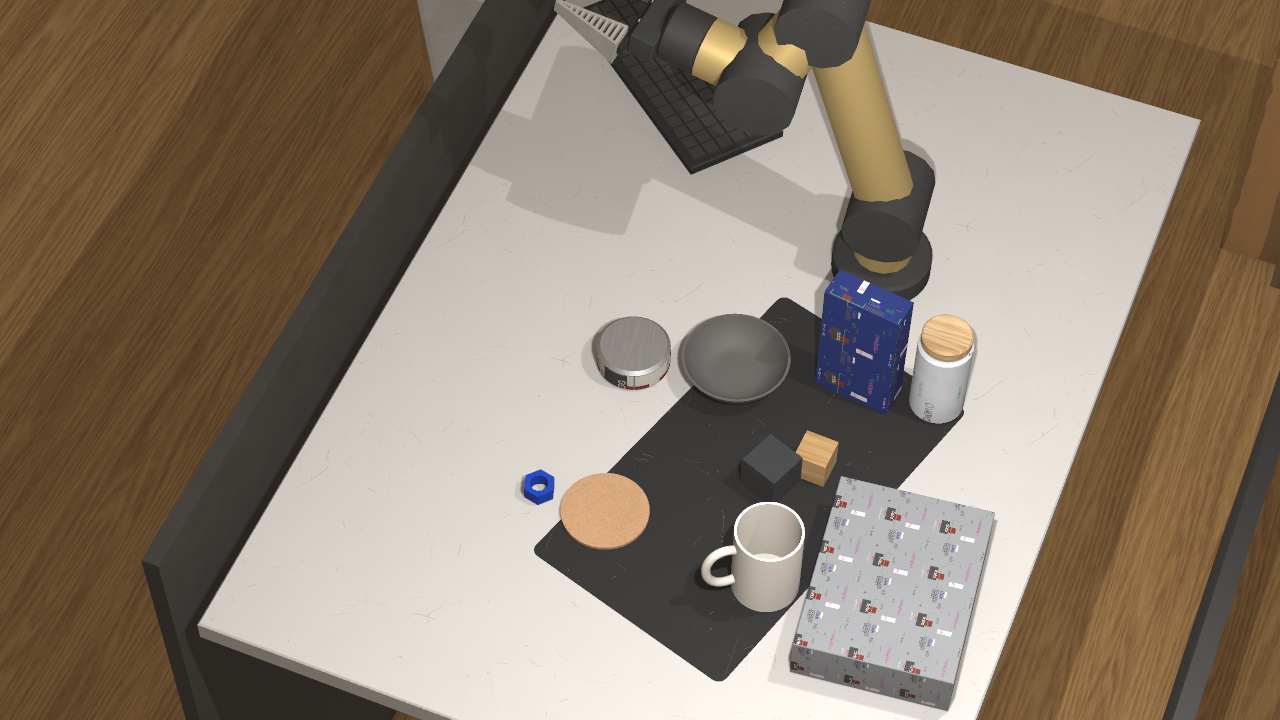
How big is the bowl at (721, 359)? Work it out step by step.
Physical size ≈ 12.3 cm
Opposite edges: (682, 359), (790, 359)
Size in the image = 790 − 682 = 108 px
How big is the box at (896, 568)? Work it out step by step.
Physical size ≈ 22.7 cm
Opposite edges: (867, 690), (914, 494)
Size in the image = √((914 − 867)² + (690 − 494)²) = 202 px
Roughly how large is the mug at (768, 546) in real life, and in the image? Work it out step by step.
Physical size ≈ 11.6 cm
Opposite edges: (737, 599), (791, 509)
Size in the image = √((791 − 737)² + (599 − 509)²) = 105 px
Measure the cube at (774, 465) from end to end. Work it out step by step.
Physical size ≈ 6.3 cm
Opposite edges: (751, 489), (791, 449)
Size in the image = √((791 − 751)² + (489 − 449)²) = 57 px
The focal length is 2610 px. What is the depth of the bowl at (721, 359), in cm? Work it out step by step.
Distance from the camera = focal length × physical size / size in the image = 2610 × 12.3 / 108 = 297.3 cm
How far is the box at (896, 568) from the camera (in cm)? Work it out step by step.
Distance from the camera = focal length × physical size / size in the image = 2610 × 22.7 / 202 = 293.3 cm
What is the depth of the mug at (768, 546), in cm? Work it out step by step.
Distance from the camera = focal length × physical size / size in the image = 2610 × 11.6 / 105 = 288.3 cm
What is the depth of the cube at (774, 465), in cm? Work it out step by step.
Distance from the camera = focal length × physical size / size in the image = 2610 × 6.3 / 57 = 288.5 cm
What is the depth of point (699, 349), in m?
3.000
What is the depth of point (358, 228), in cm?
297.2
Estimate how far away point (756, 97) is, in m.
2.775
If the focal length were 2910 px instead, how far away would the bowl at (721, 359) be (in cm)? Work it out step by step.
Distance from the camera = focal length × physical size / size in the image = 2910 × 12.3 / 108 = 331.4 cm
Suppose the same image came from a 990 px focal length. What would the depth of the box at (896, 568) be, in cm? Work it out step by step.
Distance from the camera = focal length × physical size / size in the image = 990 × 22.7 / 202 = 111.3 cm
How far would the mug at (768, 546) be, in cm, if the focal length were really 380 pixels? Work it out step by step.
Distance from the camera = focal length × physical size / size in the image = 380 × 11.6 / 105 = 42.0 cm
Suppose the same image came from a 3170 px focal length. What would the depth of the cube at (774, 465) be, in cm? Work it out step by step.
Distance from the camera = focal length × physical size / size in the image = 3170 × 6.3 / 57 = 350.4 cm
